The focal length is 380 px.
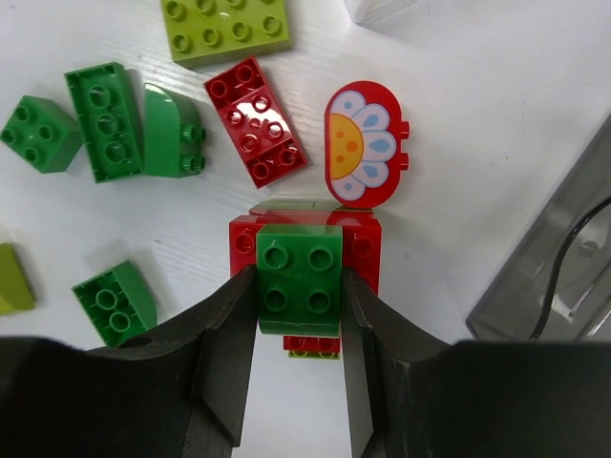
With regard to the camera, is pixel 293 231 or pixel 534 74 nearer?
pixel 293 231

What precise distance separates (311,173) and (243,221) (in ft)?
0.254

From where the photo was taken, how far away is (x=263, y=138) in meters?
0.203

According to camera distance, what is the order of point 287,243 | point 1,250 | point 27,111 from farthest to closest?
point 1,250 > point 27,111 > point 287,243

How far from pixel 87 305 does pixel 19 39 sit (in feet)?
0.533

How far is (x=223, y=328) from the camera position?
0.090 metres

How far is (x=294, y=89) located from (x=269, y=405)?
0.680ft

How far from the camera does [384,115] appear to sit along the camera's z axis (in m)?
0.184

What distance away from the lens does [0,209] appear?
9.47 inches

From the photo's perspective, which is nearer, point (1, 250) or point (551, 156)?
point (551, 156)

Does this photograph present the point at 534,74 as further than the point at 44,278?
No

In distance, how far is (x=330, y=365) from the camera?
248 mm

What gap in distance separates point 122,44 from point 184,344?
21.1cm

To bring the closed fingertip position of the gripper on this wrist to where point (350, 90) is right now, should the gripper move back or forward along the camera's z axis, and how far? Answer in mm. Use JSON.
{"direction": "forward", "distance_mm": 34}

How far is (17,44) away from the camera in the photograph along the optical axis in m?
0.219

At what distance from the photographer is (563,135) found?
0.687 ft

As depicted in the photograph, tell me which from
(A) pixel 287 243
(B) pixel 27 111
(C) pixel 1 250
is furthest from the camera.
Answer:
(C) pixel 1 250

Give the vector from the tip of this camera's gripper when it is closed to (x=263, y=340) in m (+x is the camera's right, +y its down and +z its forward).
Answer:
(-0.027, 0.056, 0.098)

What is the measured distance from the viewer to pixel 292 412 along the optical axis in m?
0.257

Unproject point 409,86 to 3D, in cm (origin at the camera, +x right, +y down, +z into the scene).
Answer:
(5.4, -7.9, 21.0)

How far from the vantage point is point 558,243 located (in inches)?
8.66

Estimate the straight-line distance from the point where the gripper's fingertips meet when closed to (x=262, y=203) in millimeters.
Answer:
72

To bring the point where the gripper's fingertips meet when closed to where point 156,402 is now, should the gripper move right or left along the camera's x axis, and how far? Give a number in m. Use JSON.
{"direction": "left", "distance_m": 0.018}

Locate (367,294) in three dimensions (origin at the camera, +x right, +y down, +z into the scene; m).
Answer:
(0.016, 0.020, 0.110)

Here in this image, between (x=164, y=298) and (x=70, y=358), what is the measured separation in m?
0.221

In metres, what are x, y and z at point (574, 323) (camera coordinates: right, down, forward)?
(0.161, 0.061, 0.229)

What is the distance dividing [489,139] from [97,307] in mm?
256
